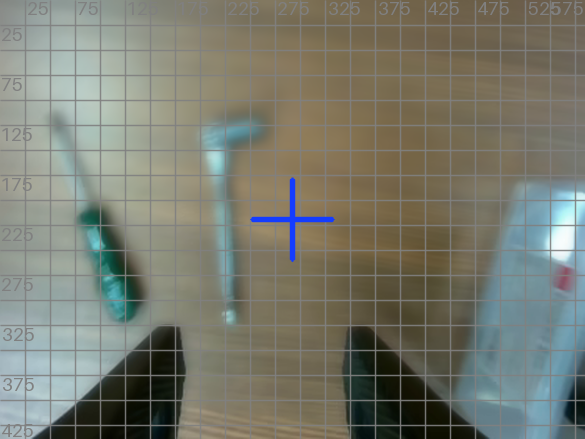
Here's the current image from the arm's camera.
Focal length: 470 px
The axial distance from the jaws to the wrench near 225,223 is 18.9 centimeters.
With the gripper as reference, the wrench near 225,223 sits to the left.
